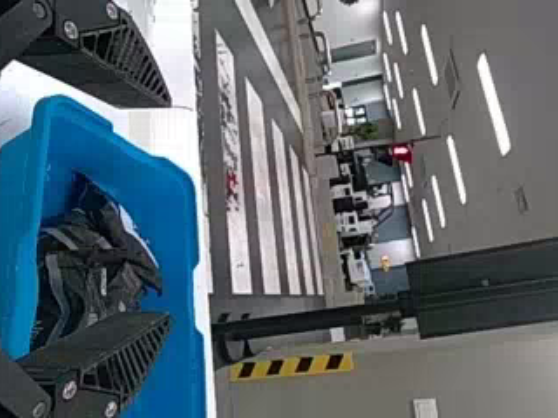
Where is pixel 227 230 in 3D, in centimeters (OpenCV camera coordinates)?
(-37.3, 16.0, 282.1)

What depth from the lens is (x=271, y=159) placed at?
437.3cm

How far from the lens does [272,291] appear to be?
367.9 cm

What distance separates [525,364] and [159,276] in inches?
91.26

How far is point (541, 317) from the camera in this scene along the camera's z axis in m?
1.521

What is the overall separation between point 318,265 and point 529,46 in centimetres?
422.7

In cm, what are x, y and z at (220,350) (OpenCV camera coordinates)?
(-35.8, 88.1, 237.7)

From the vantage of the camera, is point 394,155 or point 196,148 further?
point 394,155

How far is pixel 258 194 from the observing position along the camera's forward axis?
3.709 metres

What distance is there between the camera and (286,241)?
177.59 inches

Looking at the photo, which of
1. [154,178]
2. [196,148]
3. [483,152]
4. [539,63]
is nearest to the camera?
[154,178]

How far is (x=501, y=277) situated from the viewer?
1527 mm

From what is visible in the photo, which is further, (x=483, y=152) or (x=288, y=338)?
(x=483, y=152)

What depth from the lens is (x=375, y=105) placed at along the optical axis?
24.244 feet

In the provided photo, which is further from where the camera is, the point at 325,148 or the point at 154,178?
the point at 325,148

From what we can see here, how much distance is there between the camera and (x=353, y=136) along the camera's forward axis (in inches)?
295.23

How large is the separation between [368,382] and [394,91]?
609.5cm

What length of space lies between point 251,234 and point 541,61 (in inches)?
116.46

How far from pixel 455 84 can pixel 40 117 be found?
6.160m

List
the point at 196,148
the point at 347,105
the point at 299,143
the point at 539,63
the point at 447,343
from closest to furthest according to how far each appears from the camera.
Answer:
the point at 196,148 < the point at 447,343 < the point at 539,63 < the point at 299,143 < the point at 347,105

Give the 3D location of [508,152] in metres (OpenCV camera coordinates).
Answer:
(2.617, -0.648, 4.119)

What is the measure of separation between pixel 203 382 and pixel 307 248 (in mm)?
5338

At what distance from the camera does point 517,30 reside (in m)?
3.476
